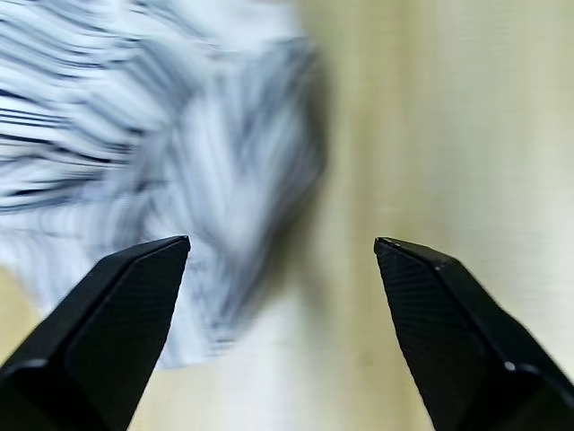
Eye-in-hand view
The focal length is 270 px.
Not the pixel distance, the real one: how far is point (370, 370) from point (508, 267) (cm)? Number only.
7.4
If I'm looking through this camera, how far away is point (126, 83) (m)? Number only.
0.146
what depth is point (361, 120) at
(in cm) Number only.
13.3
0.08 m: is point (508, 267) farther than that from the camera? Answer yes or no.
yes
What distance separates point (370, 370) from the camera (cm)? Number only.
12.3
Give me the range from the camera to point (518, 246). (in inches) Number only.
4.6
